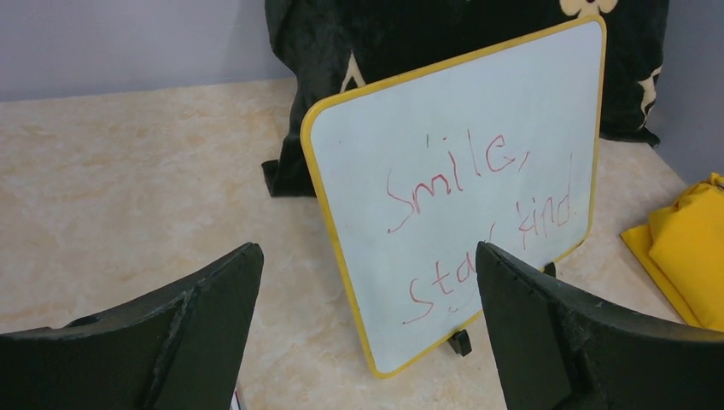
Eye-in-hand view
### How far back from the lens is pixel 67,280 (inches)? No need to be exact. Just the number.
15

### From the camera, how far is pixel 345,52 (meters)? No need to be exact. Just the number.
0.42

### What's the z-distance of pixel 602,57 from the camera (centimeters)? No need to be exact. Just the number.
39

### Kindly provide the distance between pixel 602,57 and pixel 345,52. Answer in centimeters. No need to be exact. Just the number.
28

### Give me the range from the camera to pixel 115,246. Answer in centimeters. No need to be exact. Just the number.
42

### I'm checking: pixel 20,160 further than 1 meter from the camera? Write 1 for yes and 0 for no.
0

